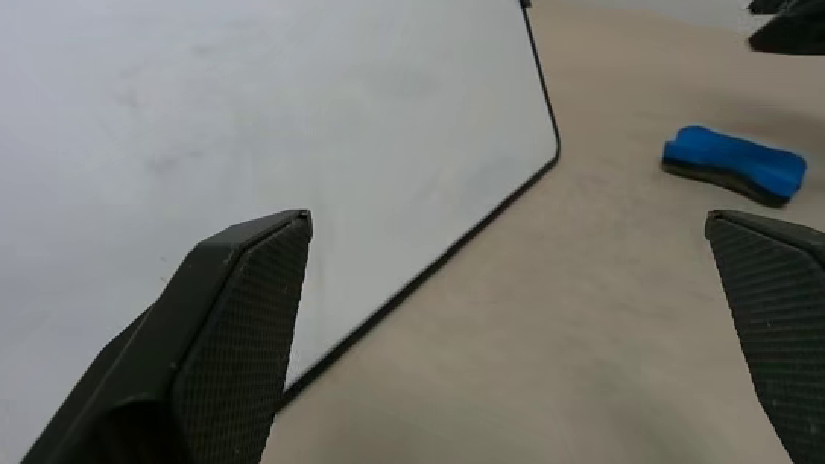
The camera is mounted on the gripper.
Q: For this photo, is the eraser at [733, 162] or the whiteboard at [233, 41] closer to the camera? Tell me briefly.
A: The whiteboard.
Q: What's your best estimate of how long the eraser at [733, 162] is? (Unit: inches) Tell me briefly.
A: 2.8 inches, roughly.
